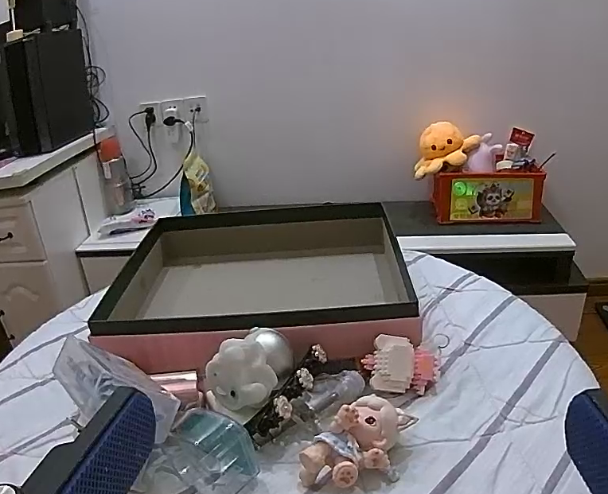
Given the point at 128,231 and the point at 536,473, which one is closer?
the point at 536,473

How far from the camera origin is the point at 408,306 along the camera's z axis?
37.5cm

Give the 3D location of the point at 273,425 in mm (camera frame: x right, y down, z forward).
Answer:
(-22, 119, 314)

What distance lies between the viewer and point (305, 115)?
1546 mm

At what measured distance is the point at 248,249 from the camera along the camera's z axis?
1.983 ft

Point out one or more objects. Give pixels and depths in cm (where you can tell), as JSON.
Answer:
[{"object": "small piglet doll", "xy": [356, 437], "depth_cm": 29.6}, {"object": "white cloud-like toy", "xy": [244, 374], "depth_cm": 32.6}, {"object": "teal-tinted clear container", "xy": [216, 453]}, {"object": "orange toy crate", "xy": [487, 195], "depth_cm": 135.9}]

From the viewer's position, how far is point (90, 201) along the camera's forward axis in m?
1.499

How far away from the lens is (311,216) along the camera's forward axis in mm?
591

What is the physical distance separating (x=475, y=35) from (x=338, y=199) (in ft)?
2.320

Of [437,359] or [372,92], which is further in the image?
[372,92]

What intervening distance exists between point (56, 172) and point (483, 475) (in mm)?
1406

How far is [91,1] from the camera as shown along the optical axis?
4.754ft

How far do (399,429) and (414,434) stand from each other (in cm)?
2.2

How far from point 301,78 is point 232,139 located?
1.008 ft

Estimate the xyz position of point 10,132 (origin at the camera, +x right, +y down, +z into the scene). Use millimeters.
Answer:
(-930, -357, 1317)

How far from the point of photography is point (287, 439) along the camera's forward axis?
0.332m

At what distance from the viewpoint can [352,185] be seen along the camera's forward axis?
162.2 cm

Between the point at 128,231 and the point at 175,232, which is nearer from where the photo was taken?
the point at 175,232
